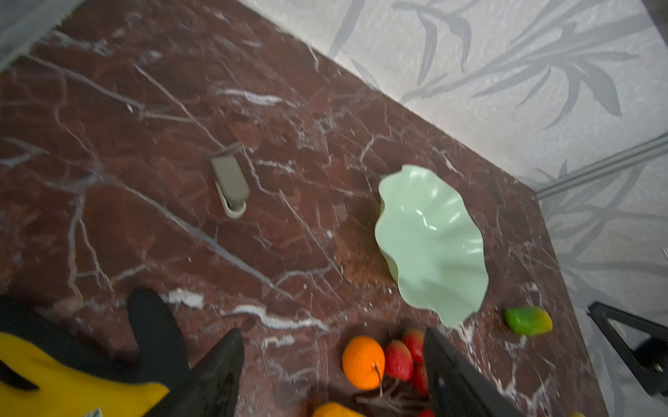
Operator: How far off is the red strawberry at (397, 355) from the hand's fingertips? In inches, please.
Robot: 9.5
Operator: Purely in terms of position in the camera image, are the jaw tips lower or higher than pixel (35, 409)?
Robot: higher
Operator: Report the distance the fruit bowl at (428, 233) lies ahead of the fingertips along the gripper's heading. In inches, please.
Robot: 11.9
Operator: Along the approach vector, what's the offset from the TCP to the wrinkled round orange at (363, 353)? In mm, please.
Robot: 106
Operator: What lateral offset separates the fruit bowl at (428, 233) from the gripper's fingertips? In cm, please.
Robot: right by 18.1
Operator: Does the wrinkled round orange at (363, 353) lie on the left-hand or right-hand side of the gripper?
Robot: right
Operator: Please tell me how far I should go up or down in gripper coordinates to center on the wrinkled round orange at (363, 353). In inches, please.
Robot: down by 6.7
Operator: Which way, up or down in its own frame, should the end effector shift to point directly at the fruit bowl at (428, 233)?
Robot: down
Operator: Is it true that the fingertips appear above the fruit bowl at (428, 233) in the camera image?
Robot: no
